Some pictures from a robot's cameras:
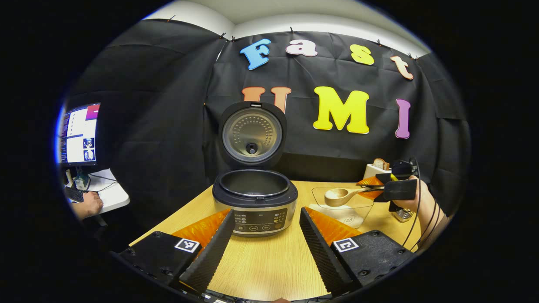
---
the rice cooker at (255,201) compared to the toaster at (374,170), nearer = rice cooker
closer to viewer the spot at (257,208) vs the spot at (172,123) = spot at (257,208)
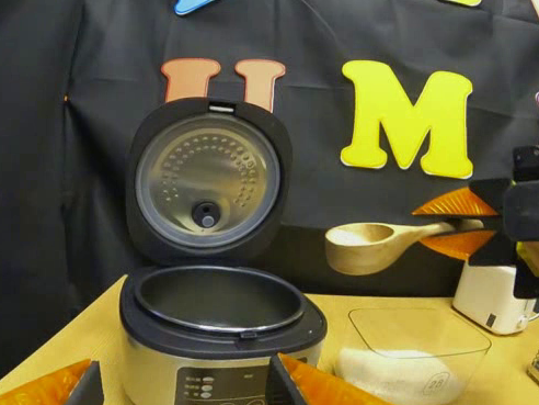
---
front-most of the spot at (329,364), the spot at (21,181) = spot at (329,364)
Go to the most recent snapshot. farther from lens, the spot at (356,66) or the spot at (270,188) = spot at (356,66)
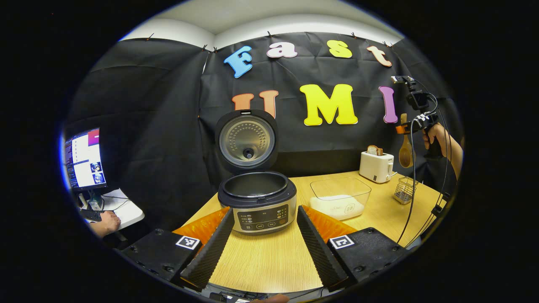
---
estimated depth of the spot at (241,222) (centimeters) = 25.4
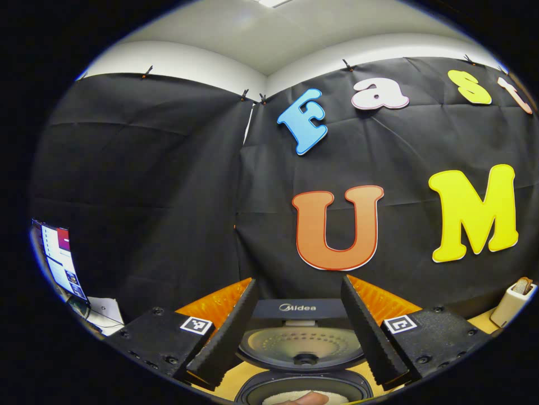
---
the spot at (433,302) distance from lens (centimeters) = 24.5
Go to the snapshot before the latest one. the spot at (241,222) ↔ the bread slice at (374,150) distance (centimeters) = 68.5
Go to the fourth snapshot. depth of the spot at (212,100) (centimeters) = 76.5
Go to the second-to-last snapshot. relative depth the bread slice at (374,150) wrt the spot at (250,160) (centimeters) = 7.4
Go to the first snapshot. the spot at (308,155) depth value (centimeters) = 72.5
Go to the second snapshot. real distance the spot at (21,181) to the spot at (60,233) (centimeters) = 19.6
